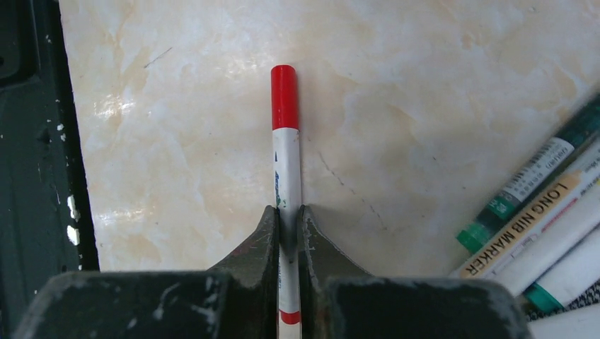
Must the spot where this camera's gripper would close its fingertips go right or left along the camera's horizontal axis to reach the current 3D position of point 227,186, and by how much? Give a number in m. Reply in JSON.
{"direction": "left", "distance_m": 0.034}

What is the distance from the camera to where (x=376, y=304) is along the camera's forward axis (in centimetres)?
3.2

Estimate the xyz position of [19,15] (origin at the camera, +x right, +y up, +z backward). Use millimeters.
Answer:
(-169, 94, -183)

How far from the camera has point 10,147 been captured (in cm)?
18.5

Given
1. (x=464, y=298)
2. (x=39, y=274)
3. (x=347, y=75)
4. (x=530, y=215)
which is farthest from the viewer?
(x=39, y=274)

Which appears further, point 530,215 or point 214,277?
point 530,215

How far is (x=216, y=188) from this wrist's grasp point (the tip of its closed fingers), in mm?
44

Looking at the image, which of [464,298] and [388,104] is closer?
[464,298]

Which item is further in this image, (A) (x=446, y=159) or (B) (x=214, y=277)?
(A) (x=446, y=159)

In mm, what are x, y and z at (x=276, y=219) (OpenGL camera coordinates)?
(-10, -19, -124)

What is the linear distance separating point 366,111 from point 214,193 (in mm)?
88

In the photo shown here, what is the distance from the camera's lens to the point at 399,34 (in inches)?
5.73

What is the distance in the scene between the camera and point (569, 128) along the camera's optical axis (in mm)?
125

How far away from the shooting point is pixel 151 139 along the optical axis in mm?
170

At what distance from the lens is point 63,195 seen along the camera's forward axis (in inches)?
7.01

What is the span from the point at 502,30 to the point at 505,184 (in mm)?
70

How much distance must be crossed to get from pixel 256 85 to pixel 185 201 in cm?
7.3

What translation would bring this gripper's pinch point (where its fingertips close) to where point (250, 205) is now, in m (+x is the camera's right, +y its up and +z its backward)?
(-0.021, 0.003, -0.009)

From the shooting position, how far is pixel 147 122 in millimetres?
171

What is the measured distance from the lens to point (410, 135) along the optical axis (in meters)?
0.144

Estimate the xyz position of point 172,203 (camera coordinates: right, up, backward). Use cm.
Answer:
(-6.9, -1.7, -16.6)

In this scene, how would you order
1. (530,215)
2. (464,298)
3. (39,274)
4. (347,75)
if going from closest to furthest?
(464,298), (530,215), (347,75), (39,274)

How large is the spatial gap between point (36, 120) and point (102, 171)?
0.055m

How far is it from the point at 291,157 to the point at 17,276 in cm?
18.2

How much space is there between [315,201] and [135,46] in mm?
135

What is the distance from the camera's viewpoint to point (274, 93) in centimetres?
14.7

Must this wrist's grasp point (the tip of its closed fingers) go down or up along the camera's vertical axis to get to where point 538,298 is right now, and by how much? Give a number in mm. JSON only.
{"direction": "down", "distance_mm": 31}
